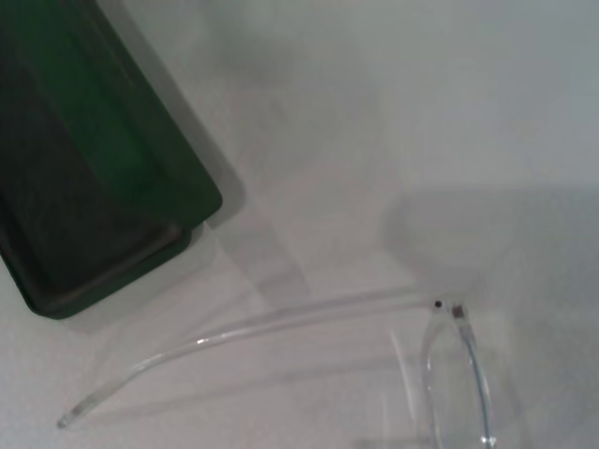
Operator: Work out how much farther the spot at pixel <440, 43> lies from the camera than the spot at pixel <43, 116> does. (in inches) Tell me briefly.
Robot: Around 1.4 inches deeper.
Operator: What is the true 3D distance from the spot at pixel <147, 372> to the spot at pixel <335, 392>? (in inches) Tell me briefly.
Robot: Around 2.8 inches, point to point.
Operator: quick q: the spot at pixel <80, 296> under 3.9 inches from the cam? (yes/no)
Robot: No.
Operator: What's the distance to the spot at pixel <28, 181> from the camera position? (in inches) Tell me briefly.
Robot: It's roughly 8.7 inches from the lens.
Operator: What's the range from the camera to the spot at pixel <335, 392>? (in inches) Tell me briefly.
Robot: The depth is 8.3 inches.
Operator: From where this photo was taken, how far away is the spot at pixel <229, 152>? (in inches) Tell me briefly.
Robot: About 9.4 inches.
Operator: How far into the scene is the spot at pixel <147, 372>, counting from the camera? (in inches) Tell me briefly.
Robot: I'd estimate 8.3 inches.
